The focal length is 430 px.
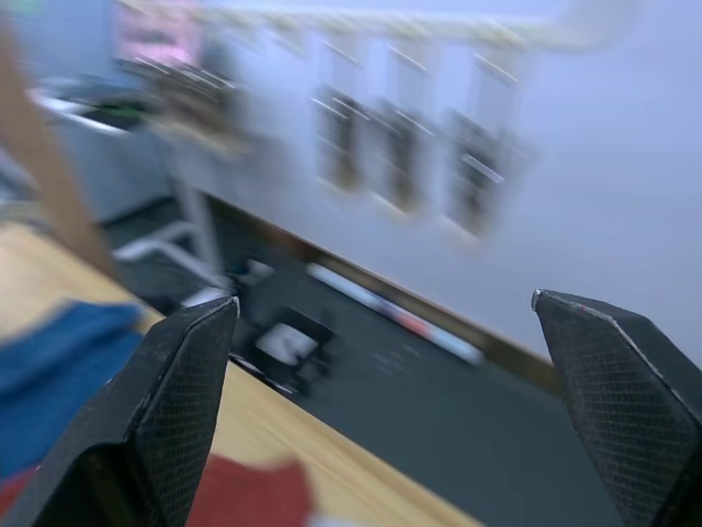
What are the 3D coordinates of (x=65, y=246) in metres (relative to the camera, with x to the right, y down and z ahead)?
(-0.354, -0.018, 0.523)

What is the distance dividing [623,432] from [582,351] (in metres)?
0.02

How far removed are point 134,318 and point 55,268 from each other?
0.537 feet

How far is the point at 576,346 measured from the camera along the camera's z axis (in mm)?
87

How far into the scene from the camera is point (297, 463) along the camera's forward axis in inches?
11.67

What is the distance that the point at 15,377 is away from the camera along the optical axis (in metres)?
0.34

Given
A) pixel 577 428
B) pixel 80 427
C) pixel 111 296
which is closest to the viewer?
pixel 80 427

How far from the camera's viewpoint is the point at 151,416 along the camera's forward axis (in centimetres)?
6.3

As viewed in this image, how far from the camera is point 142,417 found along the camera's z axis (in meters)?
0.06

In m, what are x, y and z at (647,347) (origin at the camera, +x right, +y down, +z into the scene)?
(0.049, 0.014, 0.069)

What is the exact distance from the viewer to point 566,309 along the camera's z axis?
0.09 meters

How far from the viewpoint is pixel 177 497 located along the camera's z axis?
6.9cm

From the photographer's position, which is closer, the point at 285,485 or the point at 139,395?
the point at 139,395

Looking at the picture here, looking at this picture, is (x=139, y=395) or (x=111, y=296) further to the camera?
(x=111, y=296)

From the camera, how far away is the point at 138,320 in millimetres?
391

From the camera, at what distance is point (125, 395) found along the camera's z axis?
0.06 metres

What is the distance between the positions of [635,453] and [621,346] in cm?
1.7

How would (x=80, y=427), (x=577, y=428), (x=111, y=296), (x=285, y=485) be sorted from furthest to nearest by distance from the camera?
(x=111, y=296)
(x=285, y=485)
(x=577, y=428)
(x=80, y=427)

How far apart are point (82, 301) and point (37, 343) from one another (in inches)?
2.68

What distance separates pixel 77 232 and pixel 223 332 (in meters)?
0.54

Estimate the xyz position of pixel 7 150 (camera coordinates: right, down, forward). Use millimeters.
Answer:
(-373, -120, 457)
